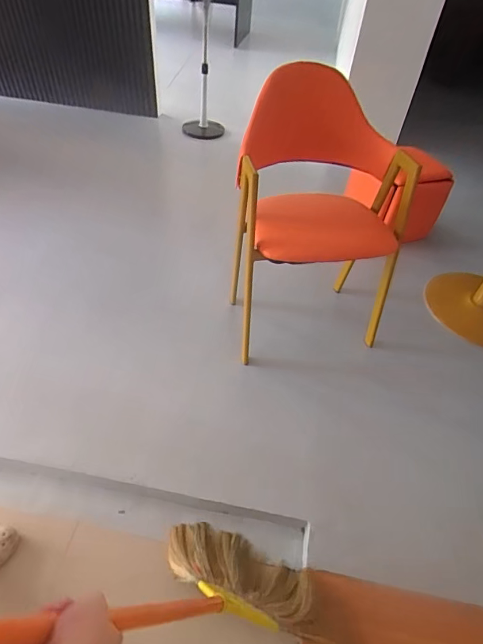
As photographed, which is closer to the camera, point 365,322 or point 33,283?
point 365,322

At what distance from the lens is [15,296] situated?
213.0 centimetres

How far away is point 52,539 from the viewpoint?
99.8cm

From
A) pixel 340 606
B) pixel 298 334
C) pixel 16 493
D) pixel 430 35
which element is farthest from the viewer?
pixel 430 35

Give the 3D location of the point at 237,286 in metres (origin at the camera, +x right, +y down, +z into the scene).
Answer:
(-0.013, -0.127, 1.449)

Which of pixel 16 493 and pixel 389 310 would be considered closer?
pixel 16 493

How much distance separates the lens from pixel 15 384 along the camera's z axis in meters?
2.10

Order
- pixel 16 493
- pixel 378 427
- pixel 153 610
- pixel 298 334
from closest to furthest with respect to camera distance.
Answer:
1. pixel 153 610
2. pixel 16 493
3. pixel 378 427
4. pixel 298 334

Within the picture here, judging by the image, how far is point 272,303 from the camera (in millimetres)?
1510

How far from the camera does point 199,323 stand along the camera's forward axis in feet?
5.98

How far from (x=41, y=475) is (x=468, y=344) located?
4.800 feet

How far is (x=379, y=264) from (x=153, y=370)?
1.15 m

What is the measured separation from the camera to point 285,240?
3.560 ft

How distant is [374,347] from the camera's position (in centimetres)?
139.5

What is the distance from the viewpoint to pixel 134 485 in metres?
1.04

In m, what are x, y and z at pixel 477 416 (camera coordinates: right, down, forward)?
(0.791, 0.315, 1.348)

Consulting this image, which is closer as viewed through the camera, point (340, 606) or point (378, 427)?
point (340, 606)

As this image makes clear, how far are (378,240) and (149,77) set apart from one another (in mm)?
2007

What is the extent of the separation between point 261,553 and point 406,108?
94.70 inches

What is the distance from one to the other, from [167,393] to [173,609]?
1330 mm

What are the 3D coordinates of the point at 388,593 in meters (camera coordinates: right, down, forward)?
(0.338, 0.623, 0.922)

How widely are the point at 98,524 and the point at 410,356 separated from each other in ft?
3.59

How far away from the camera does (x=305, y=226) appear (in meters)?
1.12
